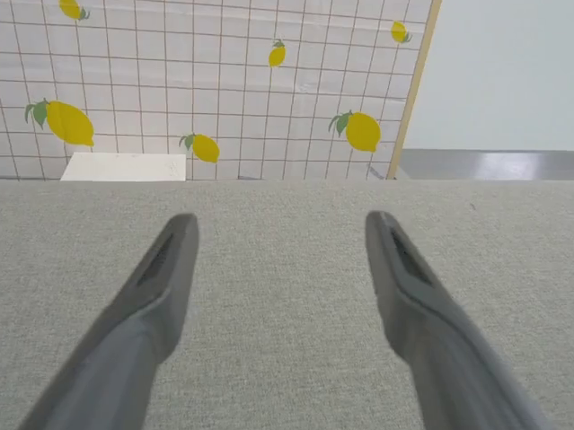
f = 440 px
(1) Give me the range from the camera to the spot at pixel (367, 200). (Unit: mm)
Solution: Around 400 mm.
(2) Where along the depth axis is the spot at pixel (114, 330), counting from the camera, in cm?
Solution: It's 7.6 cm away.
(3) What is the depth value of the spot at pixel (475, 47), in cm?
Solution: 109.0 cm.
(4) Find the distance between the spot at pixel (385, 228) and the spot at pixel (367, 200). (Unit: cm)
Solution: Looks like 30.0 cm.
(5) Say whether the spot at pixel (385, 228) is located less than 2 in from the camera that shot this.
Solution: nope
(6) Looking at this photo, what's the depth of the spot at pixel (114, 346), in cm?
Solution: 7.3 cm, roughly.
